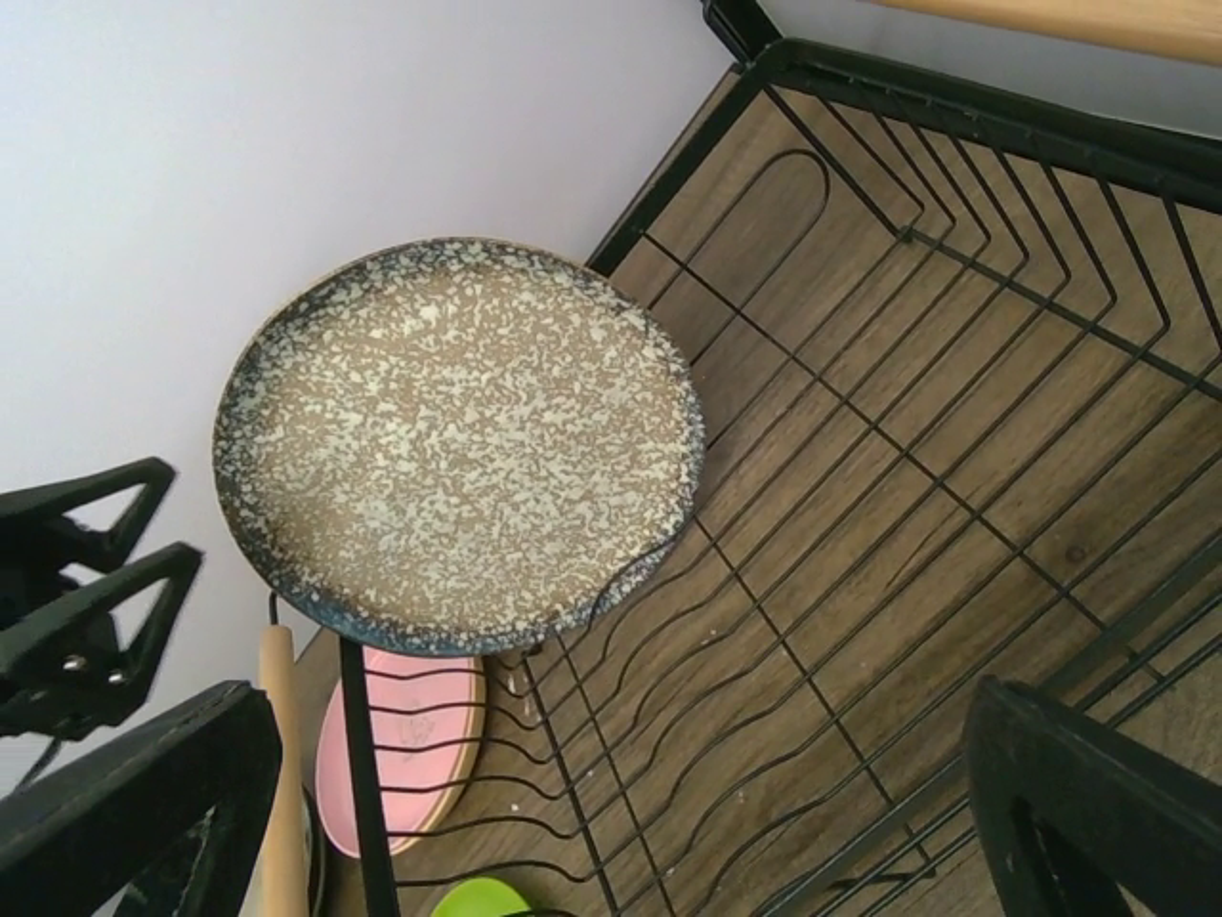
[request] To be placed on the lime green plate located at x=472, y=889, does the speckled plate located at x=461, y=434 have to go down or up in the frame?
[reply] down
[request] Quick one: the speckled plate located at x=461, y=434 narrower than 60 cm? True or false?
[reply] true
